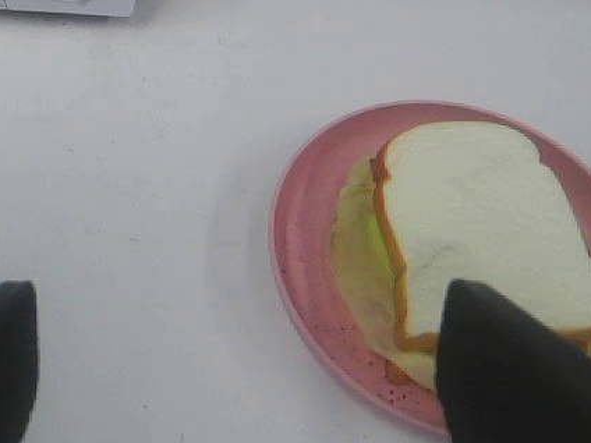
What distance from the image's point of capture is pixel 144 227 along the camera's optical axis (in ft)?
1.386

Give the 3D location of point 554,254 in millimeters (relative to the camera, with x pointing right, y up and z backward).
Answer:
(133, -16, -379)

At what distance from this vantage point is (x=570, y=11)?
1.861ft

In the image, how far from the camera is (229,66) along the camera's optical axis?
49.9cm

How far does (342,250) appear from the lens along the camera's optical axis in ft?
1.327

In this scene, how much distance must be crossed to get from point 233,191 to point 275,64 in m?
0.117

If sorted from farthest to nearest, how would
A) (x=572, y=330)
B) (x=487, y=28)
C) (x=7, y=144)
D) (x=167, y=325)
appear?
(x=487, y=28)
(x=7, y=144)
(x=167, y=325)
(x=572, y=330)

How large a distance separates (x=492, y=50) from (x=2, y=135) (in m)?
0.363

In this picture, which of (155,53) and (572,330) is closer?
(572,330)

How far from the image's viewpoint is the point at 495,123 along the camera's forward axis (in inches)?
17.94

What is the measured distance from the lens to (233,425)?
0.369 meters

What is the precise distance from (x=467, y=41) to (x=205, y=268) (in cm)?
27.9

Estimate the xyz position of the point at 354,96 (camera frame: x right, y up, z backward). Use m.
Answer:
(0.042, 0.089, -0.495)

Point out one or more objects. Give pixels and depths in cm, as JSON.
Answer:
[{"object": "sandwich", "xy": [478, 234], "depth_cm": 38.2}]

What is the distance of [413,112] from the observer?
0.454 meters

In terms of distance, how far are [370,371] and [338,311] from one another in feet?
0.117

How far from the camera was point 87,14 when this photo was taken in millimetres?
513

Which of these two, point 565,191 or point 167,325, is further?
point 565,191
